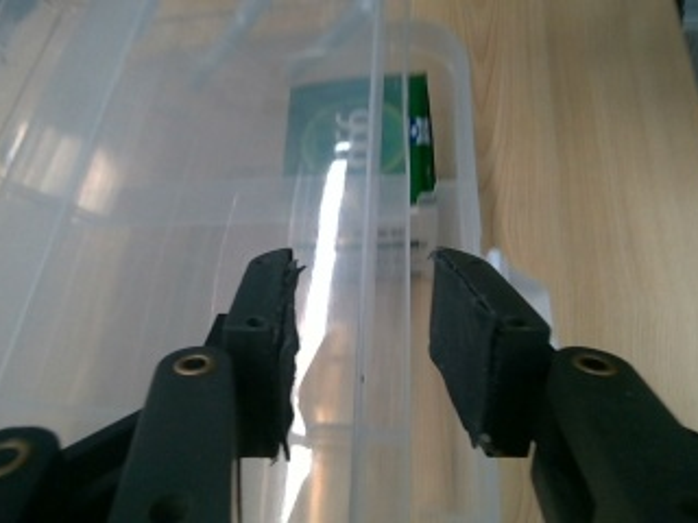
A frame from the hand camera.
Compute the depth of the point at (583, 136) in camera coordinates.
31.8 cm.
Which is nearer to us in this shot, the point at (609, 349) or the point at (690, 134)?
The point at (609, 349).
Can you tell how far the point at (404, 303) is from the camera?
28.2 cm.
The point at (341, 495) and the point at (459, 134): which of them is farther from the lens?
The point at (459, 134).
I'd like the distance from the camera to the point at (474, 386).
8.5 cm.
